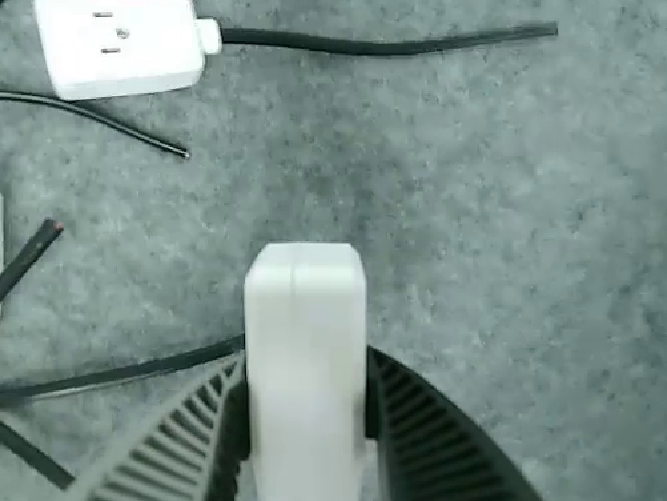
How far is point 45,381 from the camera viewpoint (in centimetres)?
20.1

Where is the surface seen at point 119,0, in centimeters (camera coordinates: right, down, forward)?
(-6.9, -8.1, 19.6)

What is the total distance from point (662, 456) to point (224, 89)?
9.15 inches

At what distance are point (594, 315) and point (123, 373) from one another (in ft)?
0.612

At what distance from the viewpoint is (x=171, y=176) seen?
0.710 feet

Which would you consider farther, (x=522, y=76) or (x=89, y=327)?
(x=522, y=76)

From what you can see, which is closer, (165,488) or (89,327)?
(165,488)

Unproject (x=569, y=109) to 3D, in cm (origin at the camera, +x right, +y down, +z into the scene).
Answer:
(9.9, -5.9, 25.4)

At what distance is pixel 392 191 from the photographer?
235mm

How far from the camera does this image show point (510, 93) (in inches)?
9.80

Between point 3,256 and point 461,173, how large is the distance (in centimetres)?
16.9

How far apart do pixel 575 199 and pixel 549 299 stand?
0.044 m

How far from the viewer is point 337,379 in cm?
11.0

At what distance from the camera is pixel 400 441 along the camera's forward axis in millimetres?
96

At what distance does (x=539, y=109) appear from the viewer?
251mm

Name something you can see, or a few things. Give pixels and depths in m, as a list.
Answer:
- white single outlet socket [119, 43]: 0.196 m
- white connector block [305, 344]: 0.109 m

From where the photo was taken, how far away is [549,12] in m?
0.257

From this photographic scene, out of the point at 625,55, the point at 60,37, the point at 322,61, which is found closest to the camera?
the point at 60,37
